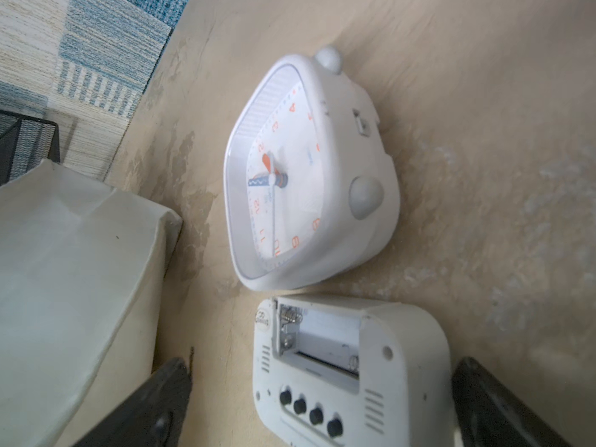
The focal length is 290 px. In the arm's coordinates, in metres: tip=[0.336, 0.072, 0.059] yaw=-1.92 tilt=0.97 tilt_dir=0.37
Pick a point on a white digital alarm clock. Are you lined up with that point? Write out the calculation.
White digital alarm clock: pixel (352, 382)
Spot straight below the gripper: (358, 365)
Offset right in the image ≈ -0.002 m
Offset up in the image ≈ -0.005 m
Image right, in the arm's axes = (cos(yaw), sin(yaw)) = (cos(-1.92), sin(-1.92)) = (-0.342, -0.940)
Image up, in the arm's axes = (-sin(yaw), cos(yaw)) = (0.940, -0.342)
Move = offset right · image right + offset up · image up = -0.002 · (-0.342, -0.940) + (-0.005) · (0.940, -0.342) = (-0.004, 0.004) m
Target = tip + move = (0.336, 0.072) + (-0.004, 0.004) = (0.332, 0.076) m
Length of the move = √((-0.004)² + 0.004²) = 0.006 m
Lined up (within 0.02 m)? 0.006 < 0.02, so yes
